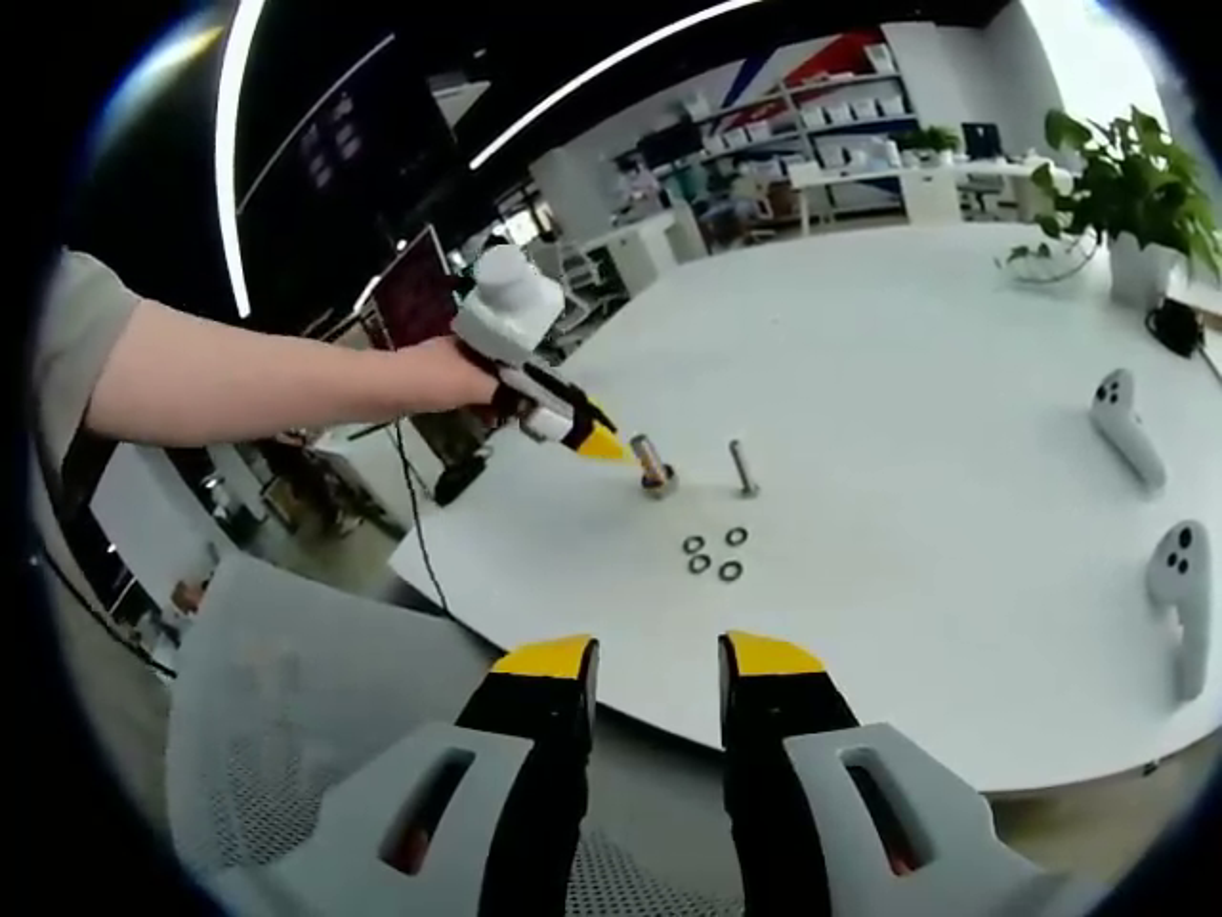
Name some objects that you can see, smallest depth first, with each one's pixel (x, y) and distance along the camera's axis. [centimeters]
1. metal bolt: [642, 447]; 37.9 cm
2. white desk: [928, 193]; 170.0 cm
3. black computer monitor: [684, 138]; 294.8 cm
4. white desk: [653, 247]; 318.9 cm

